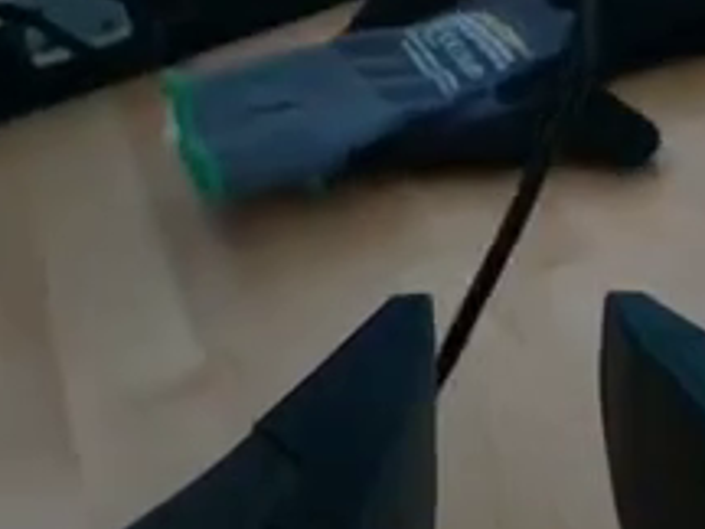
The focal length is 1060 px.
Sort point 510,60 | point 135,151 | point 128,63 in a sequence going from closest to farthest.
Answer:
point 510,60, point 135,151, point 128,63

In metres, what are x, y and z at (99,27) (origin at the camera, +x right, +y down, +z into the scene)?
(-0.123, -0.116, 0.516)

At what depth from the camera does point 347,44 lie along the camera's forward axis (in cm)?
43.0

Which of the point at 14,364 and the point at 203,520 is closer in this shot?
the point at 203,520

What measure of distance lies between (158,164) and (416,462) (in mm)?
381

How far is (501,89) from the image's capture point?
39.4cm

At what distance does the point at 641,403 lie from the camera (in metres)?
0.089

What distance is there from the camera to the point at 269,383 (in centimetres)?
32.6

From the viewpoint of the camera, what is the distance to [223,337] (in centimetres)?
34.9

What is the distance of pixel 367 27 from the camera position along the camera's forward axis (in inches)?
17.88

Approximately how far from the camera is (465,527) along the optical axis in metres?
0.268

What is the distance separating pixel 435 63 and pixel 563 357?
15.4 centimetres

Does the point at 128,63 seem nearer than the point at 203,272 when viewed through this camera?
No

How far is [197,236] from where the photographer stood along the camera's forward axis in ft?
1.304

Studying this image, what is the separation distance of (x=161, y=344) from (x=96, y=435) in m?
0.040

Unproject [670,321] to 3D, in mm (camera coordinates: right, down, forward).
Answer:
(30, 5, 97)
